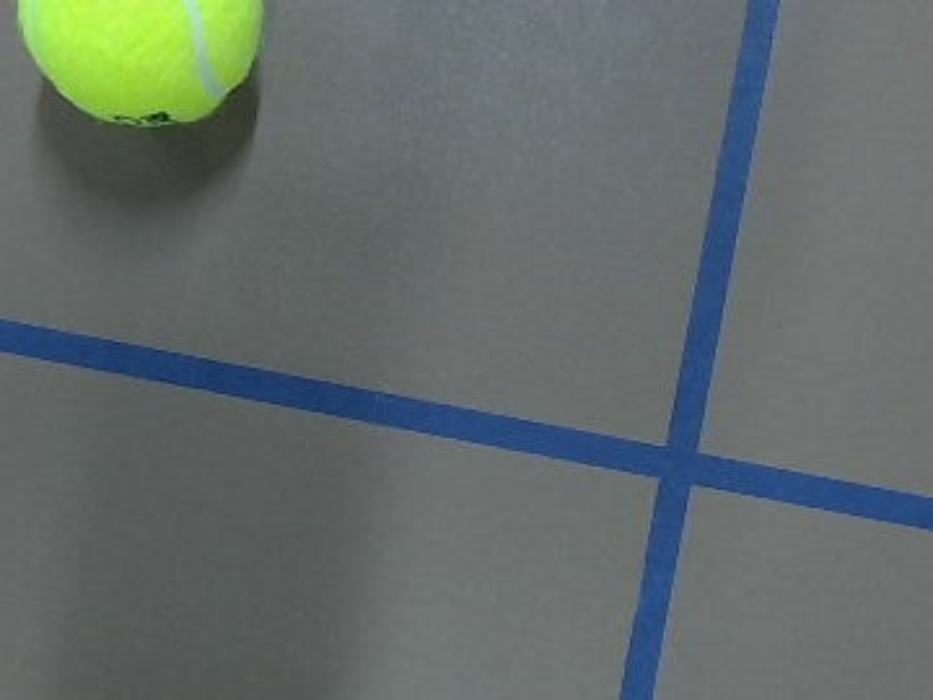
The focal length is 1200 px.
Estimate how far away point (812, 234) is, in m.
0.378
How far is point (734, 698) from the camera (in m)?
0.371
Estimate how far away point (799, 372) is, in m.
0.375
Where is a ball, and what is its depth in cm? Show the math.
Pixel: (141, 9)
Endpoints: (19, 6), (260, 6)
Size in the image = 260 - 19 = 241 px
Actual size: about 6.7 cm
Distance from the camera = focal length * actual size / size in the image = 1200 * 6.7 / 241 = 33.4 cm
